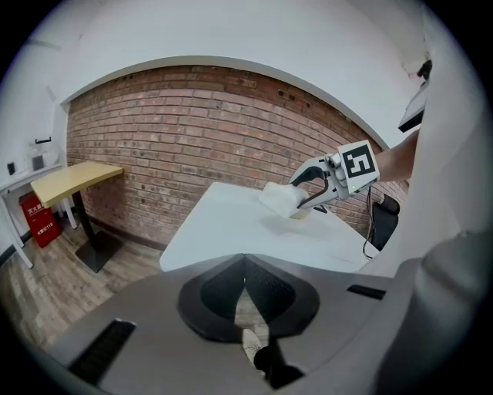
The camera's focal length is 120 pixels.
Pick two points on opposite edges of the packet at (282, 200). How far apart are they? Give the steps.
Actual span ≈ 10.3 cm
Edge pixels: (259, 197), (301, 203)
Span in the image = √((301 - 259)² + (203 - 197)²) = 42 px
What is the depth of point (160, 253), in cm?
88.6
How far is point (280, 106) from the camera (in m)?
0.59
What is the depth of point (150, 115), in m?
0.53
